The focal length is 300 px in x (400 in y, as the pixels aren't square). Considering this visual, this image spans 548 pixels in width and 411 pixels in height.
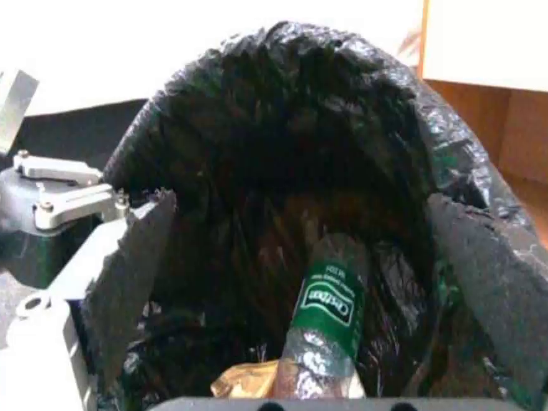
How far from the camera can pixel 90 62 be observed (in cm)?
39.4

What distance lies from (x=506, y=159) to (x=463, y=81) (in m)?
0.361

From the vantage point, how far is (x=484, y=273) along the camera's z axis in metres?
0.092

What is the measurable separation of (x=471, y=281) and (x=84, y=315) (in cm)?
11.2

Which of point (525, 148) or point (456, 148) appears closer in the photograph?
point (456, 148)

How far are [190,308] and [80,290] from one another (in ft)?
0.749

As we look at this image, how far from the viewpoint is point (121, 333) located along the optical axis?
0.086m

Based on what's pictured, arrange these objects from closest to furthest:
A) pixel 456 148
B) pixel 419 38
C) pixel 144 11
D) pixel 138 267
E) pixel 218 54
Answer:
pixel 138 267, pixel 456 148, pixel 218 54, pixel 144 11, pixel 419 38

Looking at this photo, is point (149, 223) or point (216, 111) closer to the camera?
point (149, 223)

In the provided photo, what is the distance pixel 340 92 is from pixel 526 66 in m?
0.437

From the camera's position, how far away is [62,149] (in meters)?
0.444

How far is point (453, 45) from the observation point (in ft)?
1.737

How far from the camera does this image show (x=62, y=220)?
6.60 inches

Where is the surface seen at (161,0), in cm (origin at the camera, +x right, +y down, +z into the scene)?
(-15.0, -20.5, 40.0)

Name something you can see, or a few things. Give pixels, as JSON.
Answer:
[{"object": "green label", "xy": [325, 307]}, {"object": "gold wrapper", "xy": [244, 379]}]

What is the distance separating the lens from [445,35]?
21.18 inches

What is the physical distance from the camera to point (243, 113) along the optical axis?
213 millimetres

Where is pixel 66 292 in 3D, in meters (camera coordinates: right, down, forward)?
(-0.050, 0.016, 0.073)
